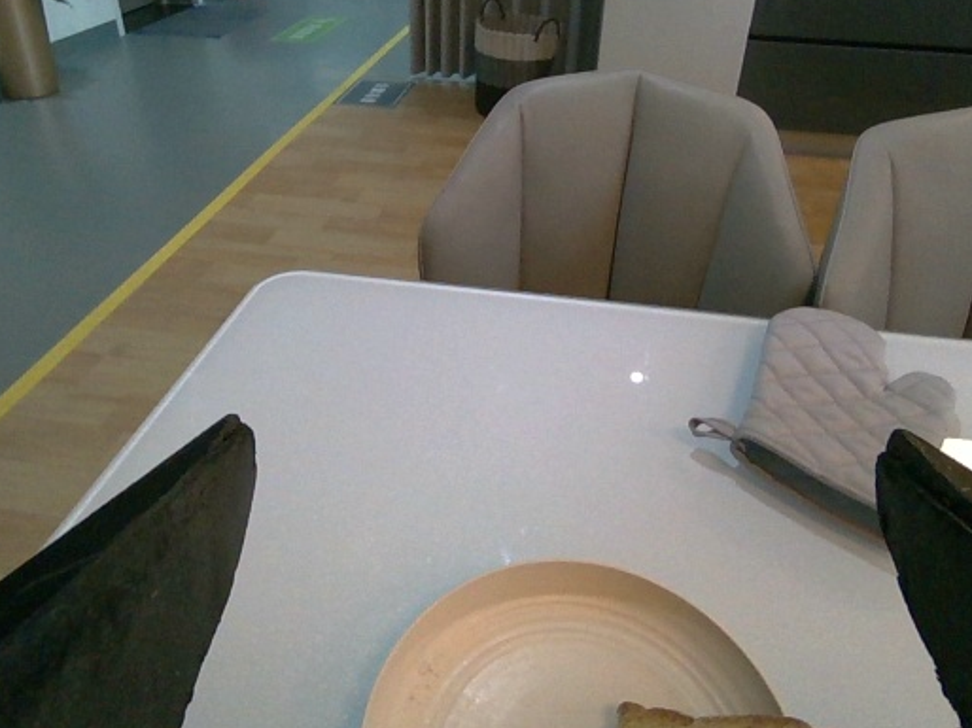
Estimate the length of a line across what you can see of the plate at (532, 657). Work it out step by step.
Real size: about 19.4 cm
Opposite edges: (396, 646), (736, 646)
Size in pixels = 736 - 396 = 340 px
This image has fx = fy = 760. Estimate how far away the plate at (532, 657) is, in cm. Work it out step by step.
Distance = focal length * real size / size in pixels = 760 * 19.4 / 340 = 43.4 cm
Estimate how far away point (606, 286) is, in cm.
97.9
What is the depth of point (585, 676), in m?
0.443
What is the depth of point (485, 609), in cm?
46.2
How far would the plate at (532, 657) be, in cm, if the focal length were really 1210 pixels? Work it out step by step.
Distance = focal length * real size / size in pixels = 1210 * 19.4 / 340 = 69.0 cm
